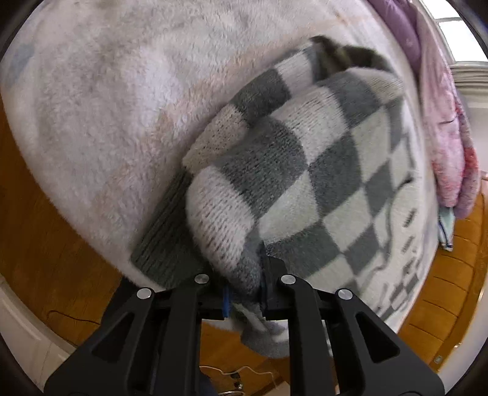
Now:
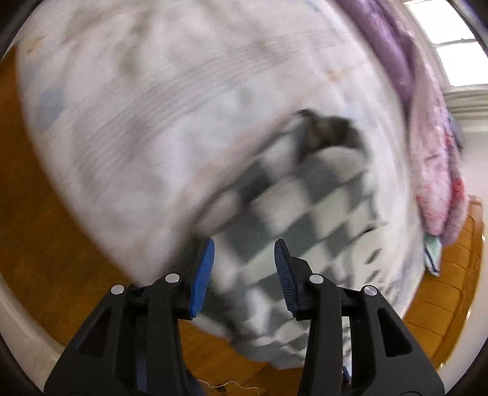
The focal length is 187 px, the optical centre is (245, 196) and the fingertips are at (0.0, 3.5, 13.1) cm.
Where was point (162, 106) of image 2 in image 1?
[141, 26]
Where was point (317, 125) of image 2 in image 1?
[334, 52]
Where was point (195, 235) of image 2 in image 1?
[183, 171]
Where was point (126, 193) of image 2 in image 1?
[90, 122]
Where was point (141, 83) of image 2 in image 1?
[118, 11]
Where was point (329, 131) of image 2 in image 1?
[348, 61]
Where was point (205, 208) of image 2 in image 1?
[196, 134]
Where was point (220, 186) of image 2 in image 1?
[217, 106]
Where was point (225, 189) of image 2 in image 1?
[226, 104]
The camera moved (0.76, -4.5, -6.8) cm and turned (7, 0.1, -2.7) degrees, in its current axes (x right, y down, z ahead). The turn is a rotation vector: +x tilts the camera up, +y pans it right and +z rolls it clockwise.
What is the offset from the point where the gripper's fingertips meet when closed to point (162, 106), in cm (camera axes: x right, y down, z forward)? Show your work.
Same point in image 1: (141, 26)
Lens distortion: too large to triangulate
Depth by eye ≈ 18.2 cm
Right of the camera ≈ -9.5 cm
Down from the camera ≈ -10.3 cm
From the fingertips = (right, down, depth) - fingertips = (-9.5, -10.3, 18.2) - (0.0, 3.5, 13.1) = (-9.5, -13.8, 5.1) cm
Is that point where the fingertips would close? no
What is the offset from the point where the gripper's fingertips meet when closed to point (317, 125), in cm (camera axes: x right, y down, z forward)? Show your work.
Same point in image 1: (334, 52)
Lens distortion: too large to triangulate
Depth by eye ≈ 24.6 cm
Right of the camera ≈ 10.7 cm
Down from the camera ≈ -10.4 cm
From the fingertips = (right, down, depth) - fingertips = (10.7, -10.4, 24.6) - (0.0, 3.5, 13.1) = (10.7, -13.9, 11.5) cm
Is that point where the fingertips would close? no
